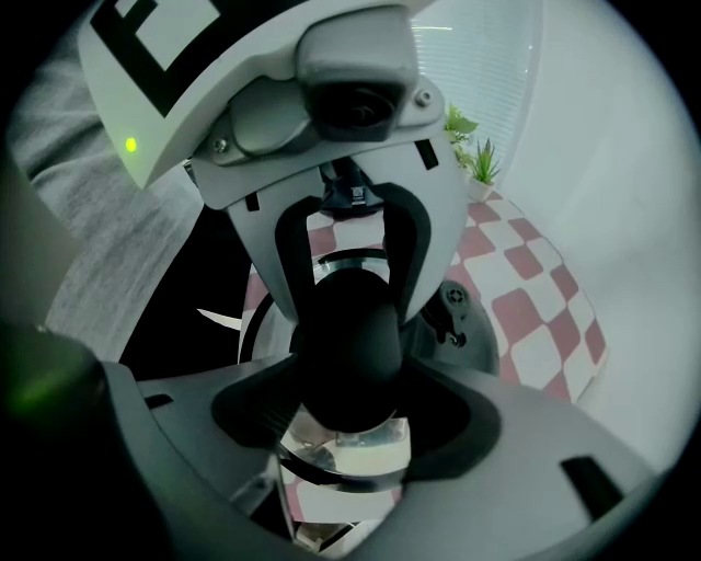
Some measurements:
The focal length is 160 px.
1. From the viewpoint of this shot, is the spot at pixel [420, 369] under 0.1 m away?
Yes.
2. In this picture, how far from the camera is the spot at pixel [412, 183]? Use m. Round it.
I'd say 0.07 m.
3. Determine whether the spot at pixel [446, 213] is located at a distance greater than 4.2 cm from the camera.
Yes.
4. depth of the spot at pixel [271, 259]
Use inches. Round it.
About 4 in.
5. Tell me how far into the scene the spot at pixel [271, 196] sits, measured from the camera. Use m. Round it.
The camera is 0.08 m from the spot at pixel [271, 196].
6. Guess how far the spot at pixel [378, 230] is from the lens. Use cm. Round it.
The camera is 26 cm from the spot at pixel [378, 230].
